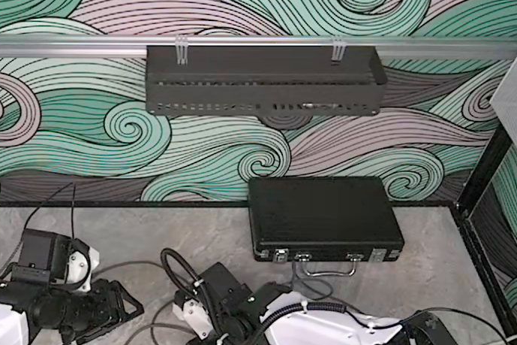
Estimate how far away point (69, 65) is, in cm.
102.4
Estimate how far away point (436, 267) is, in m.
1.13
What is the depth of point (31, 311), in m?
0.61
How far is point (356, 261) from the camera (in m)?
1.11
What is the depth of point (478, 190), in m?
1.21
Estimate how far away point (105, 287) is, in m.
0.77
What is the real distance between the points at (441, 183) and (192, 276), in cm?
77.3
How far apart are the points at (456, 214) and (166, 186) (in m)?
0.67
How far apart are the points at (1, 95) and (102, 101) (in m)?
0.20
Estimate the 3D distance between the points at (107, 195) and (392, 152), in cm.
63.3
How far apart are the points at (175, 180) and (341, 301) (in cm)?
43.8
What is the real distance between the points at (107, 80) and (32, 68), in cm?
14.1
